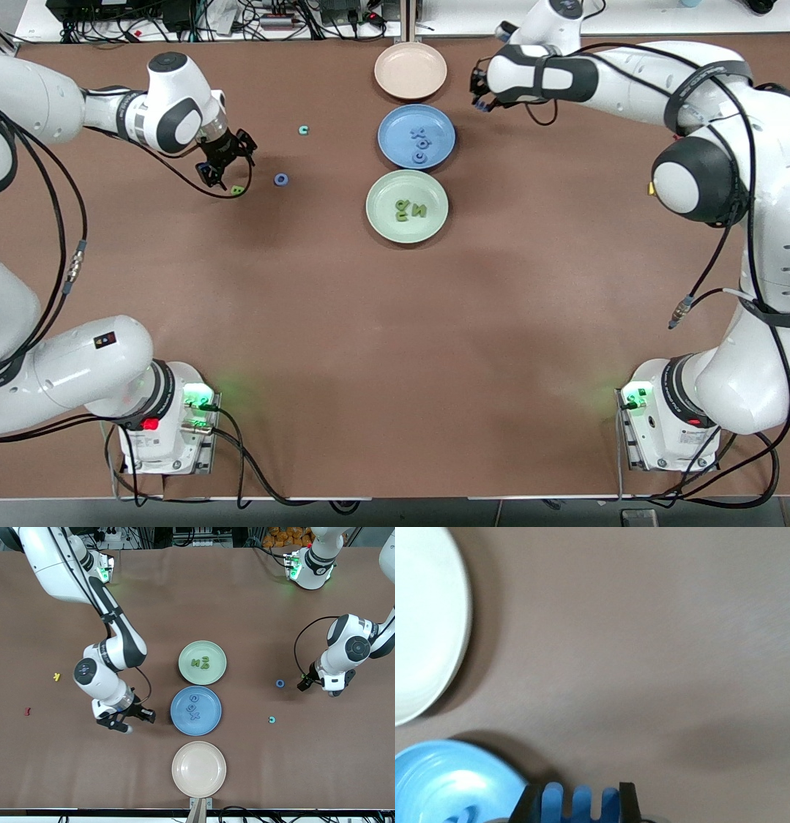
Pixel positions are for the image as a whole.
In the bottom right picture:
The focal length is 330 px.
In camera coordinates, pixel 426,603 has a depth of 11.4 in.
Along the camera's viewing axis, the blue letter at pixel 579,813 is 5.8 in out.
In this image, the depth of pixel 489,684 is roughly 10.7 in.
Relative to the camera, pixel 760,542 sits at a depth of 8.0 in.
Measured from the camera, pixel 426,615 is 11.4 in away.
